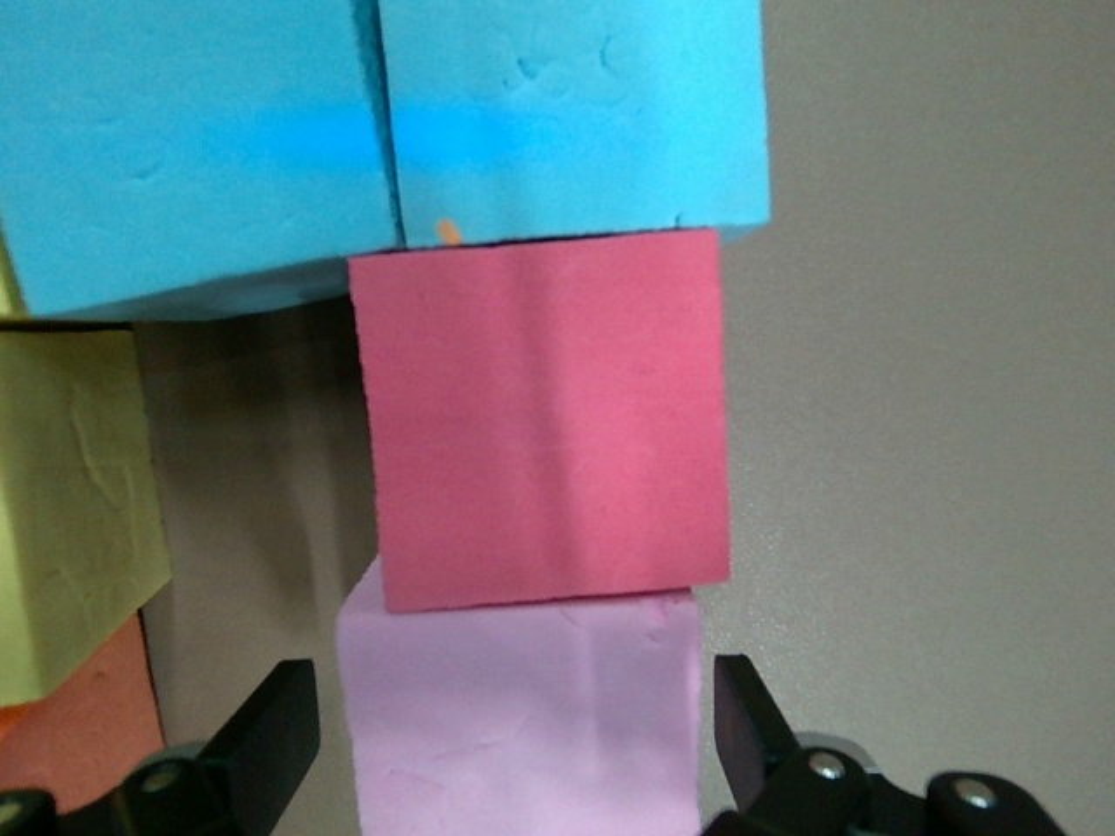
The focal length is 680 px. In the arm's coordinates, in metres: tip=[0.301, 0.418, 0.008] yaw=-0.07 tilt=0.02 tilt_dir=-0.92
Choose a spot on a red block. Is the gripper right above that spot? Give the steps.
Red block: pixel (544, 410)
Going straight down, the gripper lands at: (516, 666)
Gap right in the image: about 0.007 m
Gap up in the image: about 0.068 m
Image right, in the arm's axes = (cos(yaw), sin(yaw)) = (cos(-0.07), sin(-0.07)) = (0.998, -0.070)
Image up, in the arm's axes = (-sin(yaw), cos(yaw)) = (0.070, 0.998)
Move = gap right * image right + gap up * image up = 0.007 * (0.998, -0.070) + 0.068 * (0.070, 0.998) = (0.012, 0.067) m
Goal = tip + move = (0.301, 0.418) + (0.012, 0.067) = (0.313, 0.485) m
Distance to move = sqrt(0.012^2 + 0.067^2) = 0.068 m
Lined up (within 0.02 m)? 0.068 >= 0.02, so no
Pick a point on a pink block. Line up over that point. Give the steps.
Pink block: pixel (525, 714)
Going straight down, the gripper lands at: (516, 666)
Gap right in the image: about 0.003 m
Gap up in the image: about 0.014 m (measured in the arm's xy plane; from this camera angle, the point appears below the landing spot)
Image right, in the arm's axes = (cos(yaw), sin(yaw)) = (cos(-0.07), sin(-0.07)) = (0.998, -0.070)
Image up, in the arm's axes = (-sin(yaw), cos(yaw)) = (0.070, 0.998)
Move = gap right * image right + gap up * image up = 0.003 * (0.998, -0.070) + 0.014 * (0.070, 0.998) = (0.004, 0.014) m
Goal = tip + move = (0.301, 0.418) + (0.004, 0.014) = (0.305, 0.432) m
Distance to move = sqrt(0.004^2 + 0.014^2) = 0.015 m
Lined up to begin with (within 0.02 m)? 0.015 < 0.02, so yes
